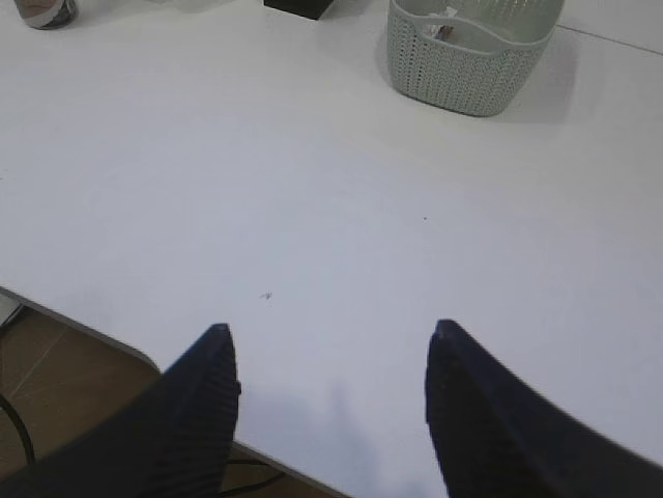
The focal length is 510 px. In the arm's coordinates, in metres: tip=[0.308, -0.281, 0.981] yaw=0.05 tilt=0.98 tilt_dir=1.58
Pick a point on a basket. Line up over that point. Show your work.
Basket: pixel (463, 56)
Spot straight below the gripper: (299, 461)
Offset right in the image ≈ 0.139 m
Offset up in the image ≈ 0.325 m
Image right, in the arm's axes = (cos(yaw), sin(yaw)) = (cos(0.05), sin(0.05)) = (0.999, 0.050)
Image up, in the arm's axes = (-sin(yaw), cos(yaw)) = (-0.050, 0.999)
Move = offset right * image right + offset up * image up = 0.139 * (0.999, 0.050) + 0.325 * (-0.050, 0.999) = (0.123, 0.332) m
New position = tip + move = (0.308, -0.281) + (0.123, 0.332) = (0.431, 0.051) m
Length of the move = sqrt(0.123^2 + 0.332^2) = 0.354 m
Lined up to begin with (within 0.02 m)? 0.354 >= 0.02, so no
